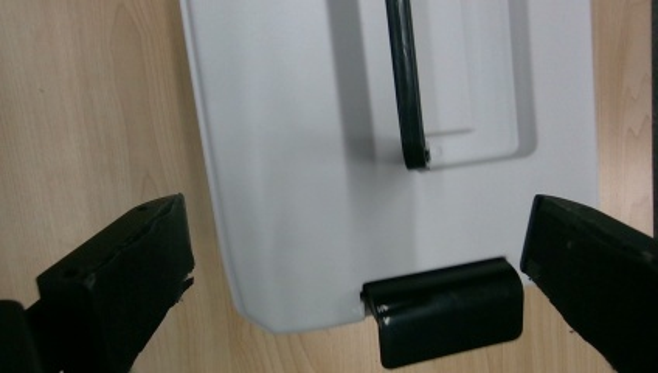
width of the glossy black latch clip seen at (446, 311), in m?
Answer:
About 0.034m across.
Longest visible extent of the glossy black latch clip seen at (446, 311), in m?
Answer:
I make the glossy black latch clip seen at (446, 311) about 0.065m.
